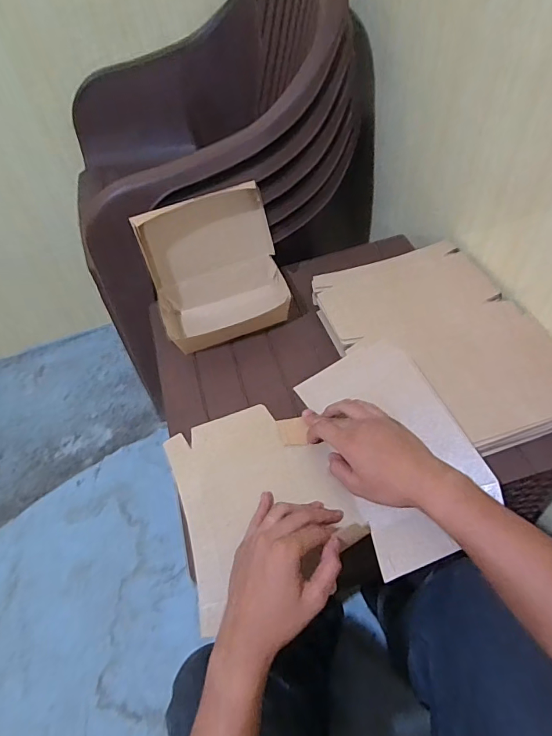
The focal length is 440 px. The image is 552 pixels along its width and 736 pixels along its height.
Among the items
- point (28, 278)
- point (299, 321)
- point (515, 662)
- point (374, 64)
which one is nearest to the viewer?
point (515, 662)

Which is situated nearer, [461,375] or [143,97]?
[461,375]

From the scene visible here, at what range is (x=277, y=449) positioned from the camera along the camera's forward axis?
1.765 ft

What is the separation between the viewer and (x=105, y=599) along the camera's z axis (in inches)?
39.08

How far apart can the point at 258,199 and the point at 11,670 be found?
3.583 ft

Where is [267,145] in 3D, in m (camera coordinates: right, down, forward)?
(-0.013, -0.359, 0.712)

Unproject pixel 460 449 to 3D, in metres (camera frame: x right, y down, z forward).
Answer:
(0.198, 0.088, 0.472)

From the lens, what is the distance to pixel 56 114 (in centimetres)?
104.9

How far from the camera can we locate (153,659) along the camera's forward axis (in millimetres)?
933

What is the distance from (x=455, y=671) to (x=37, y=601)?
0.949m

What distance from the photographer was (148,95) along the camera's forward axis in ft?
3.415

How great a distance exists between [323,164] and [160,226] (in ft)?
1.081

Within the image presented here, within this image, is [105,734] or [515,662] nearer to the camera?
[515,662]

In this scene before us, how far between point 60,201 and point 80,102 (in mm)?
302

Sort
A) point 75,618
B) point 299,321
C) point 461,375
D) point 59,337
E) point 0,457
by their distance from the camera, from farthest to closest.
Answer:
point 59,337 > point 0,457 > point 75,618 > point 299,321 > point 461,375

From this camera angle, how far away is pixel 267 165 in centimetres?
73.0

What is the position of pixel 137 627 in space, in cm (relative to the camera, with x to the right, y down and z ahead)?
(-30.6, 57.4, 95.7)

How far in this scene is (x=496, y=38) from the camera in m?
0.518

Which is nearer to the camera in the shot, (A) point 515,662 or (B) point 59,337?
(A) point 515,662

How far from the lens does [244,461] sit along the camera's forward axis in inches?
20.98

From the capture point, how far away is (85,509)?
1.134 m

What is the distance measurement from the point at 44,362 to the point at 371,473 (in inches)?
53.75

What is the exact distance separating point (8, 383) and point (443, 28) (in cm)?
148.7
